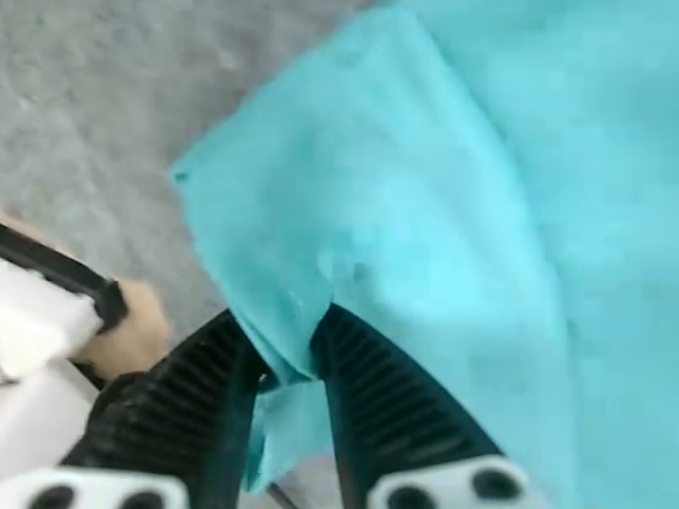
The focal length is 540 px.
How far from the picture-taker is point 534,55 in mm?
89

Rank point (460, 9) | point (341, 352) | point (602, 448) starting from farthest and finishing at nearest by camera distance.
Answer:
1. point (602, 448)
2. point (341, 352)
3. point (460, 9)

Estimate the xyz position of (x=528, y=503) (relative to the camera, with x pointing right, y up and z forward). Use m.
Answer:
(0.025, -0.033, 0.075)

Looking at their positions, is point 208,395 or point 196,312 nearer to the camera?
point 208,395

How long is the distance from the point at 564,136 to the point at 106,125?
0.088 m

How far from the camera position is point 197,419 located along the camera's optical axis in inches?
3.61

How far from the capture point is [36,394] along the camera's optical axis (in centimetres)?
14.1

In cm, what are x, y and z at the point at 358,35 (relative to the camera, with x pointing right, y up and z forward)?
(0.3, 3.7, 9.1)

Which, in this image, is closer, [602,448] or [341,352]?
[341,352]

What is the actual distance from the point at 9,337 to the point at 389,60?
0.115 metres

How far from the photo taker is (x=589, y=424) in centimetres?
13.4

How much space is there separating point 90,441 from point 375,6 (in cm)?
8.2

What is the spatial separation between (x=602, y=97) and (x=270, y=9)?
57mm

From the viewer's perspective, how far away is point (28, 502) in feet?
0.237

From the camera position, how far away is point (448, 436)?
0.088 metres

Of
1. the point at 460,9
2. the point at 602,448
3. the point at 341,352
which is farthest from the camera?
the point at 602,448

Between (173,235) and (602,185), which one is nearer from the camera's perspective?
(602,185)

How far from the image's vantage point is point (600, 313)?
0.382ft

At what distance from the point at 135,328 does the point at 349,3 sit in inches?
4.06

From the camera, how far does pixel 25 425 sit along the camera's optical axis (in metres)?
0.140

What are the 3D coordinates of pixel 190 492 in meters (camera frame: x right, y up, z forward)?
(-0.021, -0.034, 0.078)

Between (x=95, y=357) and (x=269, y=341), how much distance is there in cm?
7.4

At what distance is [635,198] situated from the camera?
0.326 ft
